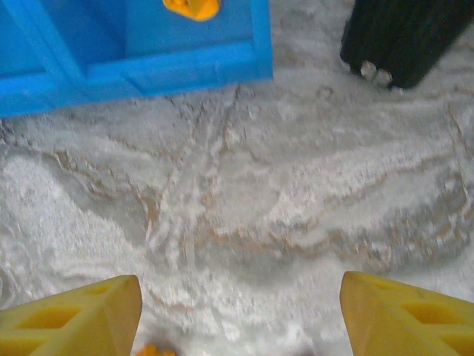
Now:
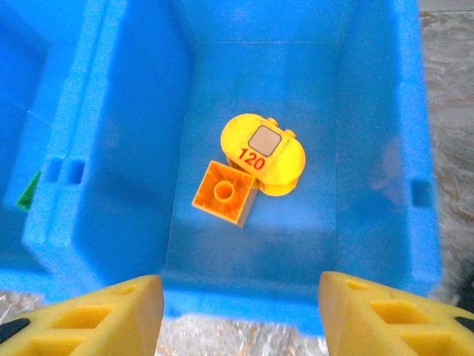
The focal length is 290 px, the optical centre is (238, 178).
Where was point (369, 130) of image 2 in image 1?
out of view
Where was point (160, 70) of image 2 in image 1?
out of view
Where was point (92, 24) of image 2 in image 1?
out of view
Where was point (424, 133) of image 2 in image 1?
out of view
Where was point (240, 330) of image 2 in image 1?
[188, 120]
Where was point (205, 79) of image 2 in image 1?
out of view
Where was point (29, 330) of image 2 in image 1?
on the gripper
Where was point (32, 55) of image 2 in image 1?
out of view
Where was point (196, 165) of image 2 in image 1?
[140, 13]
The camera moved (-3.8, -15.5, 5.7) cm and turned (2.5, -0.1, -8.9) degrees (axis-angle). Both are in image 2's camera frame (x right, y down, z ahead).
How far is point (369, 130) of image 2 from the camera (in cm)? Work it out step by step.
Match in image 1: out of view, so can't triangulate
Estimated depth: about 15.3 cm
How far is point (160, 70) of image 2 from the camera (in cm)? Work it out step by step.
Match in image 1: out of view, so can't triangulate
Estimated depth: about 19.6 cm
